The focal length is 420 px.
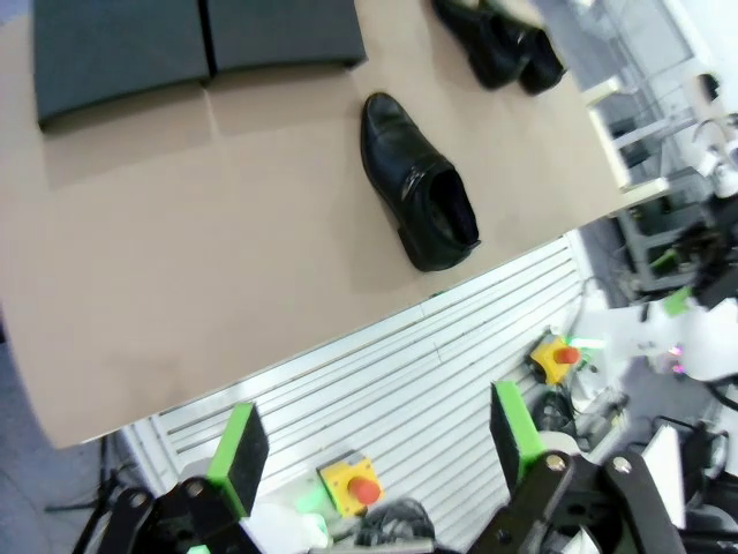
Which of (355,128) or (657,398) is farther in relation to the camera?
(657,398)

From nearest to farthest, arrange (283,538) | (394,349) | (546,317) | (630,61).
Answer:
(283,538)
(394,349)
(546,317)
(630,61)

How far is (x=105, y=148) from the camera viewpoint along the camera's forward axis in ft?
1.35

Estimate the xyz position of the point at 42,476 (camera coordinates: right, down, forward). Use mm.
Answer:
(-1060, 620, 942)

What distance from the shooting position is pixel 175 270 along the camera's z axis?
1.438 ft

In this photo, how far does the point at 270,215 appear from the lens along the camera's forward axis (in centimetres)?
49.9

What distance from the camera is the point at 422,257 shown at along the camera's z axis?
1.798 feet

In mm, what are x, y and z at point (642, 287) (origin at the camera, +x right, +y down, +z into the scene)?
(1826, 33, 2423)

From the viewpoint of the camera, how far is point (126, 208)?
419 millimetres

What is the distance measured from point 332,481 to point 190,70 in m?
0.58

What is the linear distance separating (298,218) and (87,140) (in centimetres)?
28.9

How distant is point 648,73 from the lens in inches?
112.64

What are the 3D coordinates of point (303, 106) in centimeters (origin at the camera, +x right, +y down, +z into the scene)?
(-9.4, -24.3, 54.1)

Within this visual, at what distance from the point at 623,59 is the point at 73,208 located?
4308 mm

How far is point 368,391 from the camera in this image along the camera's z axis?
2.207ft

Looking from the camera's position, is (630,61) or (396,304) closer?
(396,304)

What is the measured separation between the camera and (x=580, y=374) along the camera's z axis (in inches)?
34.19

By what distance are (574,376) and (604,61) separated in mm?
3334

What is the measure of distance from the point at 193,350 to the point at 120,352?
8.4 centimetres

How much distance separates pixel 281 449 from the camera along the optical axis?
0.59 m

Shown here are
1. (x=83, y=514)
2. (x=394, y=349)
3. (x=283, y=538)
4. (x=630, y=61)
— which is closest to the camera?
(x=283, y=538)

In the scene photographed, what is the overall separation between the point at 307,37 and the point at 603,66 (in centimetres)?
349.8

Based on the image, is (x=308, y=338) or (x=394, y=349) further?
(x=394, y=349)
